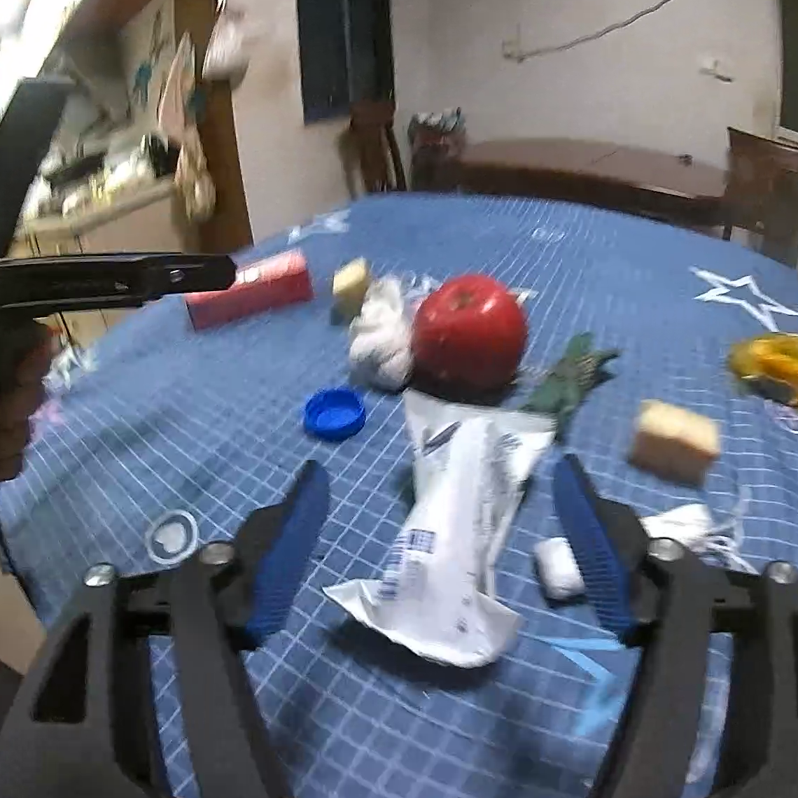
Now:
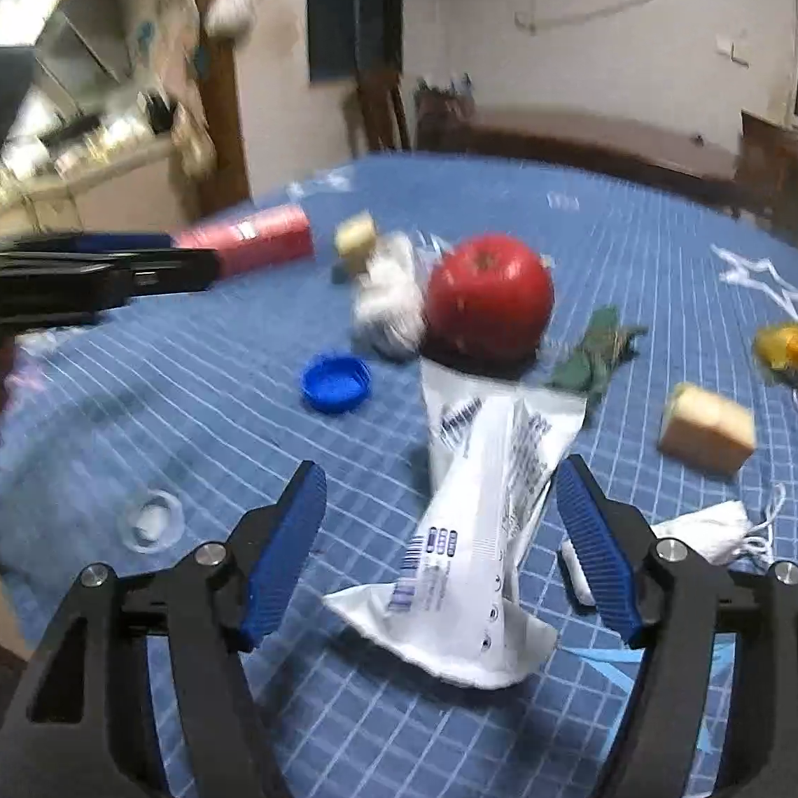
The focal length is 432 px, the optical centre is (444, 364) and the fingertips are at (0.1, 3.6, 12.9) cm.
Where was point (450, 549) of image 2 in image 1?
[429, 547]
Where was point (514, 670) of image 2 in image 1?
[487, 652]
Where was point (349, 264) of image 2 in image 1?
[344, 306]
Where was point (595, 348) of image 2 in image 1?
[568, 372]
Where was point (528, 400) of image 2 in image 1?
[501, 422]
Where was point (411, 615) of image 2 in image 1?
[396, 604]
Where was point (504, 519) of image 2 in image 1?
[477, 523]
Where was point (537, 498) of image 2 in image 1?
[508, 506]
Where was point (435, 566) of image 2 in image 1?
[416, 561]
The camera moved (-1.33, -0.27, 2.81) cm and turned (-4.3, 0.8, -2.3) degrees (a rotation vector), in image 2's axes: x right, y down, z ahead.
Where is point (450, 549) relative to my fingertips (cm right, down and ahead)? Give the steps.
Match in image 1: (429, 547)
Lens distortion: small
Corrected for the turn = (429, 547) rotated by (4.3, -0.8, 2.3) degrees = (417, 509)
Shift in y = 509 − 549 = -40 px
Pixels from centre = 509 − 364 = 145 px
Depth = (focal length × move down − pixels from centre × move ahead) / shift = (432 × (-0.27) − 145 × 2.81) / (-40) = (-116.64 − 407.45) / (-40) = -524.09 / (-40) = 13.1 cm
Right of the camera ≈ 0.2 cm
Down from the camera ≈ 6.0 cm
From the fingertips = (right, down, depth) − fingertips = (0.2, 6.0, 13.1) − (0.1, 3.6, 12.9) = (0.1, 2.4, 0.2) cm
Would the fingertips close on that exact spot? no
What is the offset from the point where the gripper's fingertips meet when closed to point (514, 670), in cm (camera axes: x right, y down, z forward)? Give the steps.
Match in image 1: (487, 652)
Lens distortion: too large to triangulate
Depth by eye ≈ 10.9 cm
Right of the camera ≈ 2.2 cm
Down from the camera ≈ 9.6 cm
From the fingertips = (right, down, depth) − fingertips = (2.2, 9.6, 10.9) − (0.1, 3.6, 12.9) = (2.1, 6.0, -2.0) cm
Would the fingertips close on that exact spot? no
